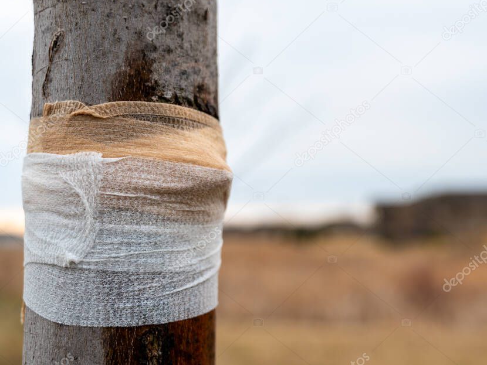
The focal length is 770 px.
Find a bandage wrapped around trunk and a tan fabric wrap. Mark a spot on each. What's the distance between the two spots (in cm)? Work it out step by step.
Bandage wrapped around trunk: at (123, 212), depth ≈ 51.0 cm
Tan fabric wrap: at (129, 133), depth ≈ 51.9 cm
Offset in the image plane ≈ 5.3 cm
Depth offset = 51.9 - 51.0 = 0.9 cm
Total distance = sqrt(offset in the image plane^2 + depth offset^2) = sqrt(5.3^2 + 0.9^2) = 5.4 cm
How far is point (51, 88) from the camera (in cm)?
53.5
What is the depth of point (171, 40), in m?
0.537
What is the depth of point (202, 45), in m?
0.561
